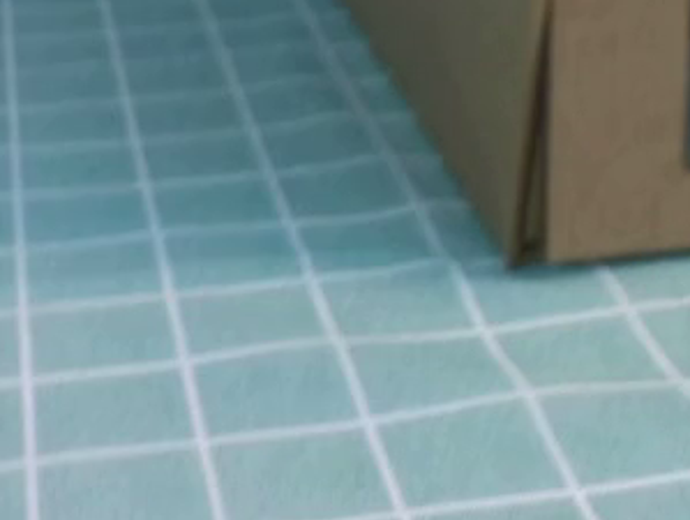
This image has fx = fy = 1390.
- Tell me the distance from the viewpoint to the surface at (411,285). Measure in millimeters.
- 435 mm.
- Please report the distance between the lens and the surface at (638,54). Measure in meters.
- 0.403 m.
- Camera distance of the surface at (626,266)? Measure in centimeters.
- 44.7 cm.
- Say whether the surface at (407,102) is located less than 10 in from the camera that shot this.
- No.
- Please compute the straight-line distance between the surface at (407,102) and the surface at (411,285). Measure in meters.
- 0.123 m.
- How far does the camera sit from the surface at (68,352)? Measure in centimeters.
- 40.1 cm.
